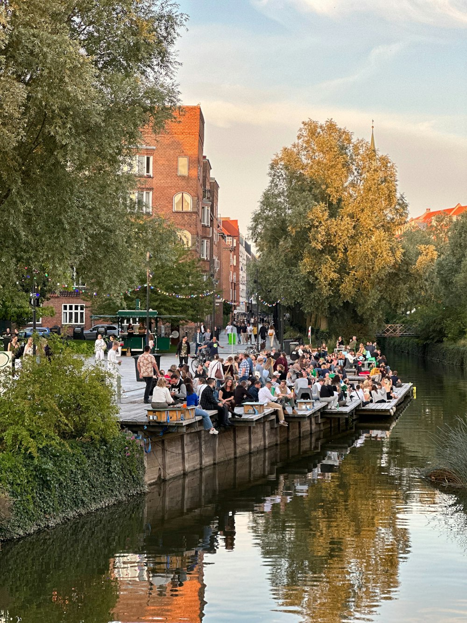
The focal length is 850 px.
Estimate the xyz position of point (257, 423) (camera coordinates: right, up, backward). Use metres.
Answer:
(0.69, -3.25, -24.59)

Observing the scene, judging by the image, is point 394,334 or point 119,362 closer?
point 119,362

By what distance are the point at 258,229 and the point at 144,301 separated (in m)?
10.8

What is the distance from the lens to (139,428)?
61.7 feet

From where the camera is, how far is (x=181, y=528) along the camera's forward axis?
56.0ft

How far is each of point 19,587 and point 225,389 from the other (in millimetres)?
11128

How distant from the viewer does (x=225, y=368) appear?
1097 inches

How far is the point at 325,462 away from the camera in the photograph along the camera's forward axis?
81.4ft

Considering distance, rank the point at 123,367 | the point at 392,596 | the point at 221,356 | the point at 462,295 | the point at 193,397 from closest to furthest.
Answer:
the point at 392,596 < the point at 193,397 < the point at 123,367 < the point at 221,356 < the point at 462,295

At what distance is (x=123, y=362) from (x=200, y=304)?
36.0ft

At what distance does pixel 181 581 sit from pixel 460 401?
2744 cm

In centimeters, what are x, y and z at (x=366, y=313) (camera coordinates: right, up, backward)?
(857, -12, -5456)

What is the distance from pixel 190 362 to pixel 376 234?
1840 cm

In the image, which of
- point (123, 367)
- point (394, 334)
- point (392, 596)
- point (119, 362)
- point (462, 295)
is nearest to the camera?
point (392, 596)

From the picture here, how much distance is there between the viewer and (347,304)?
55.7 metres

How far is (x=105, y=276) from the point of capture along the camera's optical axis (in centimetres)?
2055

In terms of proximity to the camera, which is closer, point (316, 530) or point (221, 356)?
point (316, 530)

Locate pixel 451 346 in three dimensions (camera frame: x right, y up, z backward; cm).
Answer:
(1609, -258, -6231)

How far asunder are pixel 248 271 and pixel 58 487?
4986 centimetres

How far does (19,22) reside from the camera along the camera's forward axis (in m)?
17.3

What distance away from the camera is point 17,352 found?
30047mm

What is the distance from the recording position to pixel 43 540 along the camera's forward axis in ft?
49.2

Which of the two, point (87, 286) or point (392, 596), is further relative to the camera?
point (87, 286)
